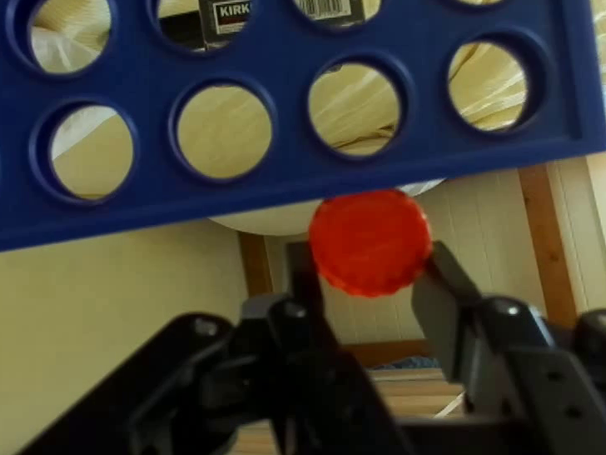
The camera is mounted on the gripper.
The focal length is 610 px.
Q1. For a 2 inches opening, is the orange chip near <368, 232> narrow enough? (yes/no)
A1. yes

